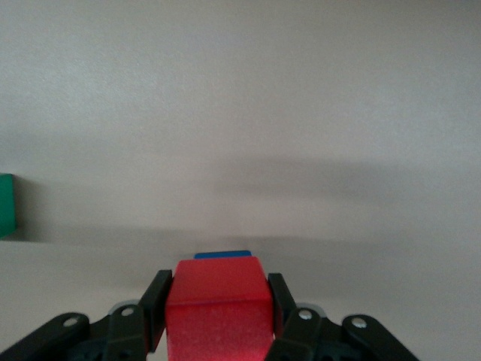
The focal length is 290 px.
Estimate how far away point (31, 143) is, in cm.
23.1
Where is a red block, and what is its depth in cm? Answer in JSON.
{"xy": [219, 317], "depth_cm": 13.5}
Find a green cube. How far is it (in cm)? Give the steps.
Position in the image: (7, 204)
Edges: (7, 174), (7, 234)
Span in the image = 234 − 174 = 60 px
Actual span ≈ 4.8 cm
Distance = focal length × actual span / span in the image = 290 × 4.8 / 60 = 23.2 cm
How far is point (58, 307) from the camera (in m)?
0.257
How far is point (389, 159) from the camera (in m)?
0.247
